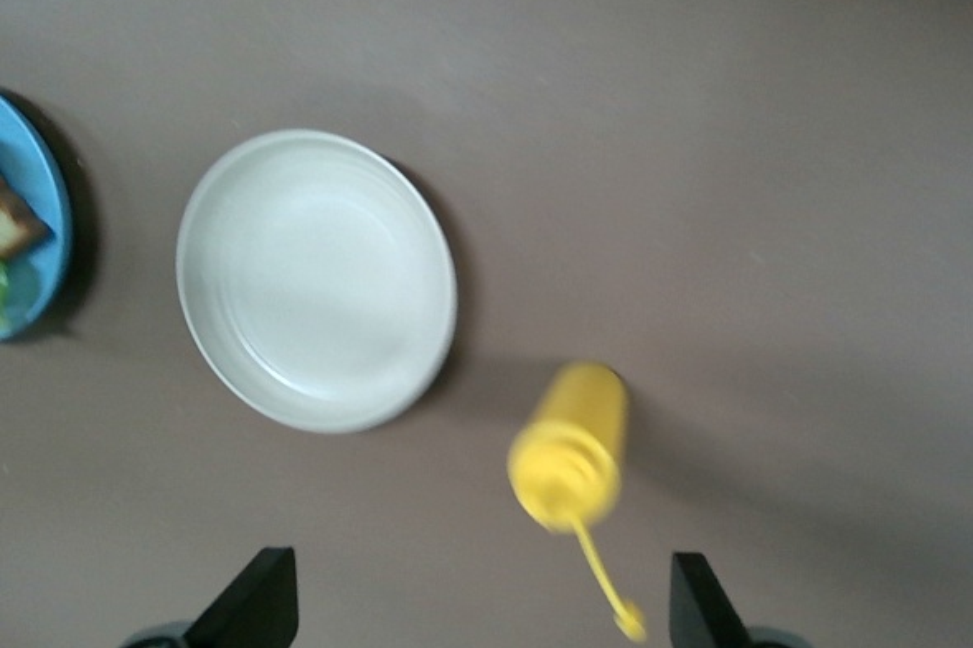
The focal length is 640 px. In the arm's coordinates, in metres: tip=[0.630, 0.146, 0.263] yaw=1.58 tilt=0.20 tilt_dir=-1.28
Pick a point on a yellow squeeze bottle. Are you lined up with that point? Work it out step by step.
Yellow squeeze bottle: at (566, 455)
Spot straight below the gripper: (570, 395)
Gap right in the image ≈ 0.005 m
Gap up in the image ≈ -0.013 m
Image right, in the arm's axes = (cos(yaw), sin(yaw)) = (cos(1.58), sin(1.58)) = (-0.009, 1.000)
Image up, in the arm's axes = (-sin(yaw), cos(yaw)) = (-1.000, -0.009)
Move = gap right · image right + gap up · image up = 0.005 · (-0.009, 1.000) + (-0.013) · (-1.000, -0.009) = (0.013, 0.005) m
New position = tip + move = (0.630, 0.146) + (0.013, 0.005) = (0.643, 0.151) m
Distance to move = √(0.013² + 0.005²) = 0.014 m
Lined up (within 0.02 m)? 0.014 < 0.02, so yes
